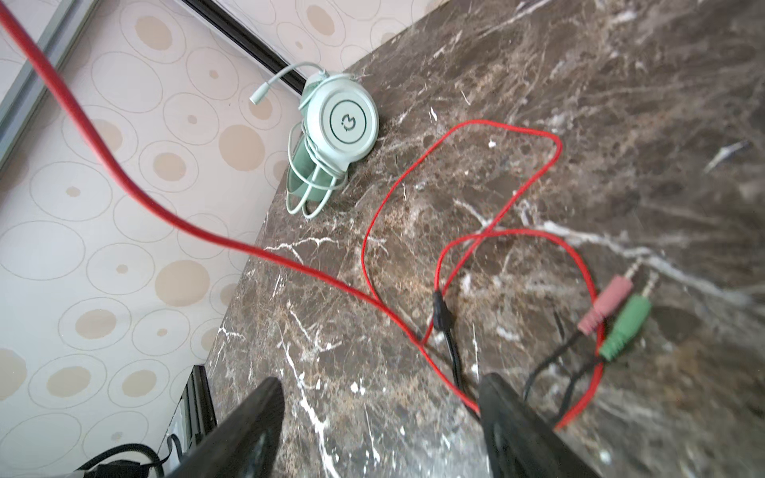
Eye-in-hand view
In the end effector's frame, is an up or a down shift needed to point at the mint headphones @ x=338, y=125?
up
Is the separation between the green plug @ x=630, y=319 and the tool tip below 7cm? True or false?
false
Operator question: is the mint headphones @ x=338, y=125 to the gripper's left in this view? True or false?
true
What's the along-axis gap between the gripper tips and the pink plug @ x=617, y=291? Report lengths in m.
0.052m
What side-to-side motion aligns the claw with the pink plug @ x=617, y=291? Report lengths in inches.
right 5.0in
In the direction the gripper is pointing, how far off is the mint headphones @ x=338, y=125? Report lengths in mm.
318mm
